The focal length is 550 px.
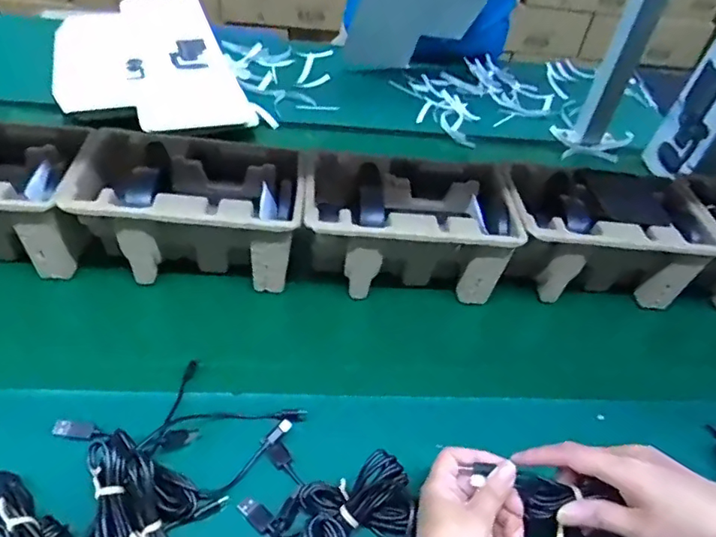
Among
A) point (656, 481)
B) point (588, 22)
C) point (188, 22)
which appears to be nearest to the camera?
point (656, 481)

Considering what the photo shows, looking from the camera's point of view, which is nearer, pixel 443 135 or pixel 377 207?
pixel 377 207

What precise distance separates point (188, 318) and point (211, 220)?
0.131 m

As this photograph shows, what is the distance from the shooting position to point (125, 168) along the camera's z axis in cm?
56.5

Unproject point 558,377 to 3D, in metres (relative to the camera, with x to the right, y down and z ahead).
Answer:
(0.258, 0.140, 0.703)

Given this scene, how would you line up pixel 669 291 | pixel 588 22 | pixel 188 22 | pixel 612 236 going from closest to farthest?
pixel 612 236 < pixel 669 291 < pixel 188 22 < pixel 588 22

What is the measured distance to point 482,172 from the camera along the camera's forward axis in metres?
0.631

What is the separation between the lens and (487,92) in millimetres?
1014

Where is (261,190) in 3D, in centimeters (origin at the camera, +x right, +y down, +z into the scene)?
(-10.3, -8.3, 58.5)

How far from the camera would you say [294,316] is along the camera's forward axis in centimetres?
62.4

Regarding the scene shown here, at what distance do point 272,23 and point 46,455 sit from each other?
178.5 cm

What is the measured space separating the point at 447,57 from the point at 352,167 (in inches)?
24.17

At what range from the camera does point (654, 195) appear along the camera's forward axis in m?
0.632

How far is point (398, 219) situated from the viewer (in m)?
0.546

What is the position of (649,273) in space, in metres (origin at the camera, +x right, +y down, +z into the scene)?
(0.340, 0.006, 0.640)

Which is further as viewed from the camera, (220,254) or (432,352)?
(432,352)

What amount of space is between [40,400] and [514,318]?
1.672ft

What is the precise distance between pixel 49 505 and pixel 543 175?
0.572 metres

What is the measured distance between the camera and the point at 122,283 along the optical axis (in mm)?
593

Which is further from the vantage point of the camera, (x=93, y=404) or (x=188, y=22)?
(x=188, y=22)

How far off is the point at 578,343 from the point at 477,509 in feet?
1.171

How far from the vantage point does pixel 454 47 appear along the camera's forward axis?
107.5 centimetres

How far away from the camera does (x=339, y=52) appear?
1.024 metres
